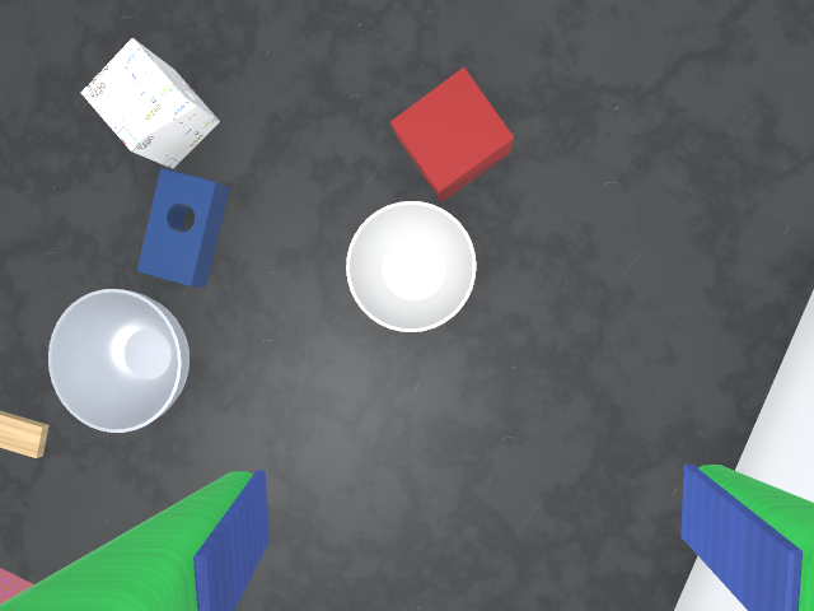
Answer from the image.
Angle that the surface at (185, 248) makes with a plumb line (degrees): 90 degrees
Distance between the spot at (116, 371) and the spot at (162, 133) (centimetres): 23.0 cm
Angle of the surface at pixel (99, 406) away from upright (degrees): 24 degrees
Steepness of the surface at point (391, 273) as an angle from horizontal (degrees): 0 degrees
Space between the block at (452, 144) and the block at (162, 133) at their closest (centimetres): 17.1 cm
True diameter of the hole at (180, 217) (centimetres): 2.7 cm
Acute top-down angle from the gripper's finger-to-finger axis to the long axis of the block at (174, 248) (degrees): 74 degrees
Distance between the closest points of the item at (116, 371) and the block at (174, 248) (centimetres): 1.9 cm
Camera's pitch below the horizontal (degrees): 83 degrees
